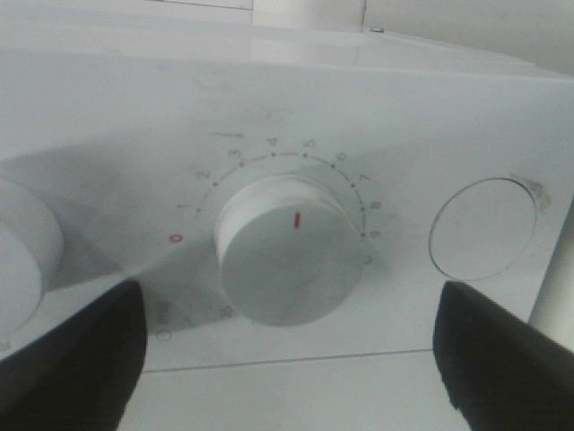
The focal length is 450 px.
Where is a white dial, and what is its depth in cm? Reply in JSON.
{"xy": [285, 260], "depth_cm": 10.8}
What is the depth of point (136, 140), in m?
0.11
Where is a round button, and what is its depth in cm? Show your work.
Pixel: (484, 229)
Edges: (440, 272), (525, 186)
Span in the image = √((525 - 440)² + (272 - 186)²) = 121 px
True span ≈ 3.5 cm
Distance = focal length · true span / span in the image = 450 · 3.5 / 121 = 13.0 cm
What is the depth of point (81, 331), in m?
0.09
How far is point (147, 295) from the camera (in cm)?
12.4
